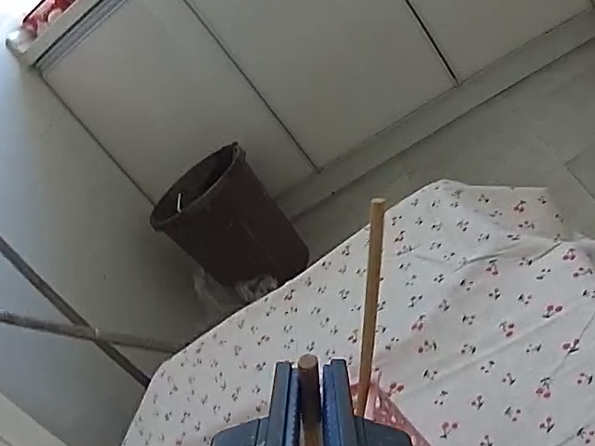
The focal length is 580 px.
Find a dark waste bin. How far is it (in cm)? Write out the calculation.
Location: (220, 211)
Opposite edges: (189, 256), (274, 200)
Size in the image = √((274 - 189)² + (256 - 200)²) = 102 px
True size ≈ 22.1 cm
Depth = focal length × true size / size in the image = 580 × 22.1 / 102 = 125.7 cm
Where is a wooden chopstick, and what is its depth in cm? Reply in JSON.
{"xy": [370, 283], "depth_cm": 35.5}
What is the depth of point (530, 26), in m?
1.239
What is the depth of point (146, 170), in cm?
141.6
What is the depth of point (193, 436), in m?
0.614
